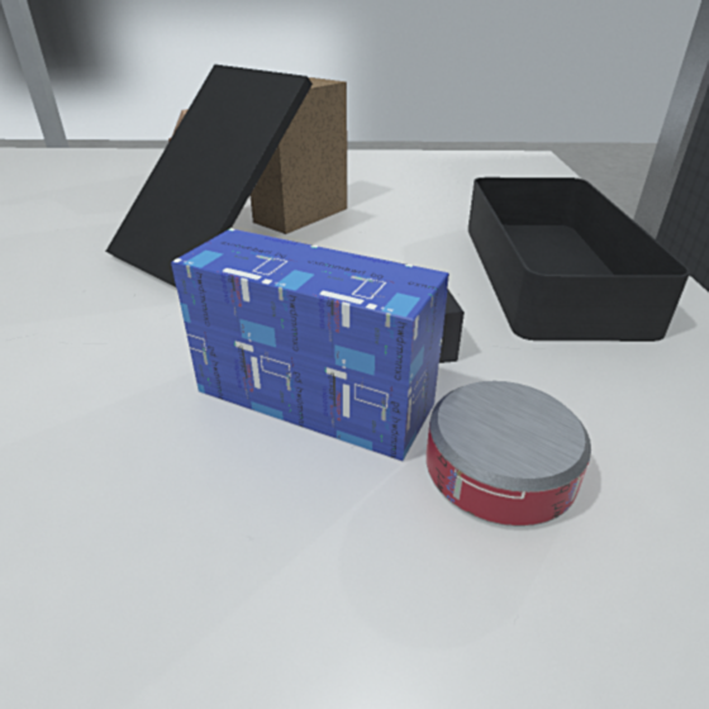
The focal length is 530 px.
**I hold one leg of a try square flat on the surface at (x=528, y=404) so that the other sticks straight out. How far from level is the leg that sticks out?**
90°

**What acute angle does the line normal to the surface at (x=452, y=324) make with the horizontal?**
0°

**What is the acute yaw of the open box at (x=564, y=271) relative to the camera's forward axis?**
0°

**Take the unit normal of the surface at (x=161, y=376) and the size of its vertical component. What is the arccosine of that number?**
0°

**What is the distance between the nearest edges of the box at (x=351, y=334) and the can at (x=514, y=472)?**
1.0 centimetres

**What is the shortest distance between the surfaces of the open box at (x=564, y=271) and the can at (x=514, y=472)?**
10.3 centimetres

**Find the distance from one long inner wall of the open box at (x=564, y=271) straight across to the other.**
11.8 centimetres

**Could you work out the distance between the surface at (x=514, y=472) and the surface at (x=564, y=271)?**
31.5 centimetres

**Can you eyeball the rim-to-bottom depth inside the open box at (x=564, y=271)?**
5.4 centimetres

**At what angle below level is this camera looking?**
35°

